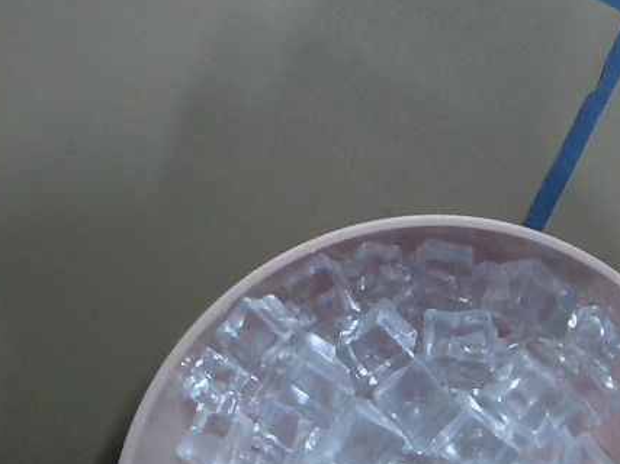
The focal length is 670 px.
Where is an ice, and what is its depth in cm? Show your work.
Position in the image: (378, 344)
Edge pixels: (349, 368), (406, 320)
Apparent size = sqrt((406 - 349)^2 + (368 - 320)^2) = 75 px
Physical size: about 2.8 cm
Distance from the camera = focal length * physical size / apparent size = 670 * 2.8 / 75 = 25.0 cm
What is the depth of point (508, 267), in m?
0.250
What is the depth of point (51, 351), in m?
0.299
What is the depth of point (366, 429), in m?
0.252
